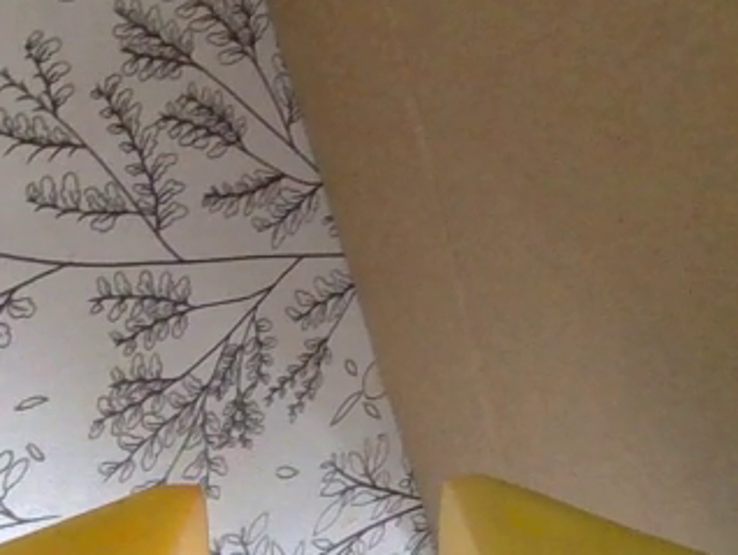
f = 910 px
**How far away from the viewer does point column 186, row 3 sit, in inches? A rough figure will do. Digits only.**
5

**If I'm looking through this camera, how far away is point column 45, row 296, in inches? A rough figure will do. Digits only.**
5

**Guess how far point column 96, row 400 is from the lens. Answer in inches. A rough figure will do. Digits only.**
6

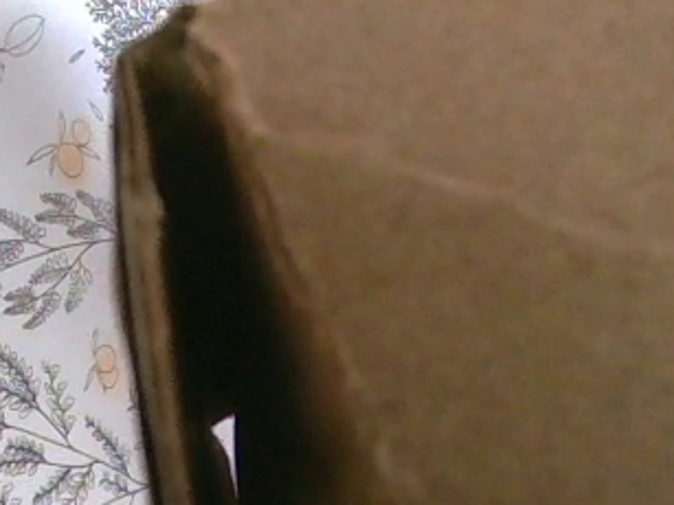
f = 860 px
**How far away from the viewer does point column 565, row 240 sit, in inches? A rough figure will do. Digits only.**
2

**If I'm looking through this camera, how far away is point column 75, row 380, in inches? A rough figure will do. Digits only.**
9

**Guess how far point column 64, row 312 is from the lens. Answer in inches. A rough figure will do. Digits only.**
9

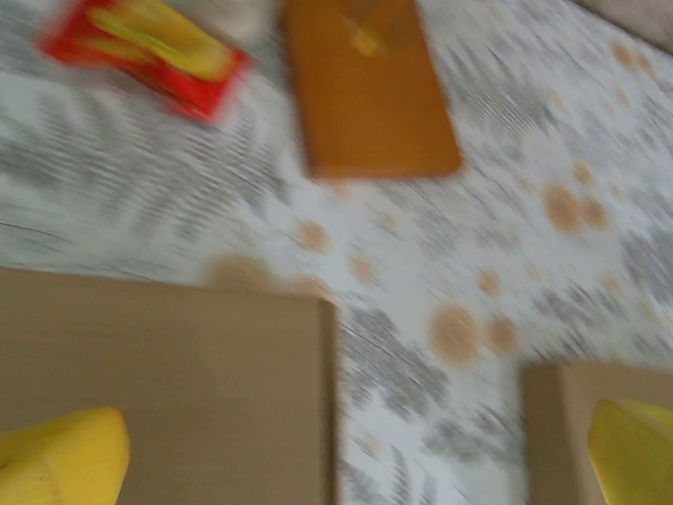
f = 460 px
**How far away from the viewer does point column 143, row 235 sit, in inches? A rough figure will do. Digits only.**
10

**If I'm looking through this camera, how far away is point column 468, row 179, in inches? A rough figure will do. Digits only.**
14

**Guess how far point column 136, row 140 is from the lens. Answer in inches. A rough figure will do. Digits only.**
10

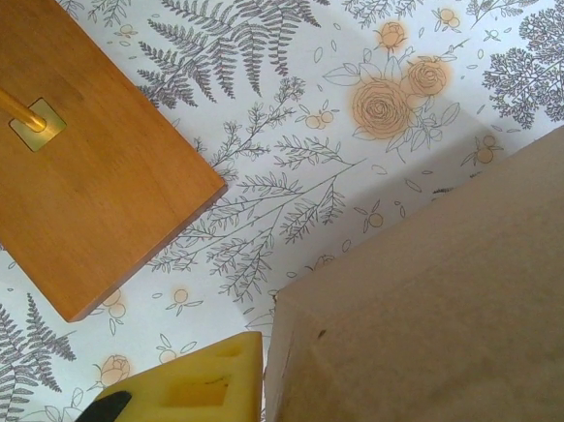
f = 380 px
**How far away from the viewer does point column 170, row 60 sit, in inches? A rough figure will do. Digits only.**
10

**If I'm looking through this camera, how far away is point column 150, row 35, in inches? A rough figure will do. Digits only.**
10

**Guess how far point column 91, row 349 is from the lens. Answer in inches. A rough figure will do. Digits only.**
9

